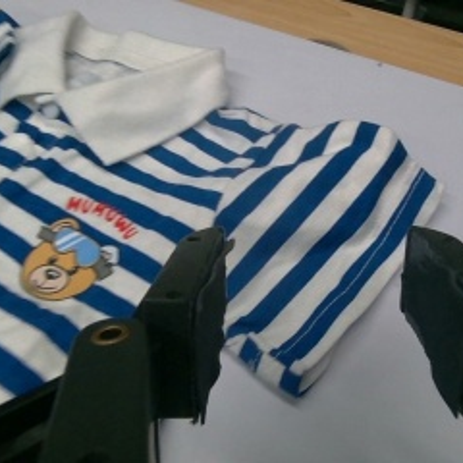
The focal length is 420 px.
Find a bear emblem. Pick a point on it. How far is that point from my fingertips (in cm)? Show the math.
Where the fingertips would meet: at (312, 255), depth ≈ 11.2 cm
Bear emblem: at (68, 263), depth ≈ 16.6 cm
Forward = object depth - fingertip depth = 16.6 - 11.2 = 5.4 cm
Right of the fingertips ≈ -9.3 cm
Down from the fingertips ≈ 0.6 cm
Straight-line distance = √(forward² + right² + down²) = √(5.4² + (-9.3)² + 0.6²) = 10.8 cm
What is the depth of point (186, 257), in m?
0.086
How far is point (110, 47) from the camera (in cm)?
24.0
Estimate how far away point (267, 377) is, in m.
0.141
